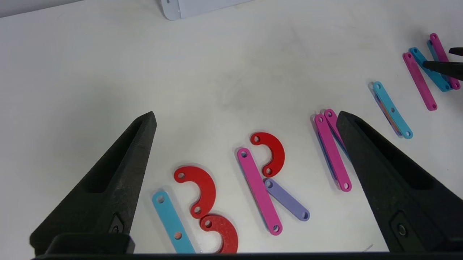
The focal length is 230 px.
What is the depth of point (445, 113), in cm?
46.6
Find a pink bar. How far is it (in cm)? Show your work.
Position in the image: (429, 102)
Opposite edges: (405, 53), (433, 110)
Size in pixels = √((433 − 405)² + (110 − 53)²) = 64 px
Actual size ≈ 12.6 cm
Distance from the camera = focal length × actual size ÷ size in pixels = 230 × 12.6 ÷ 64 = 45.3 cm
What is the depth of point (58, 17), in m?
0.325
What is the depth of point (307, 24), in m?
0.431
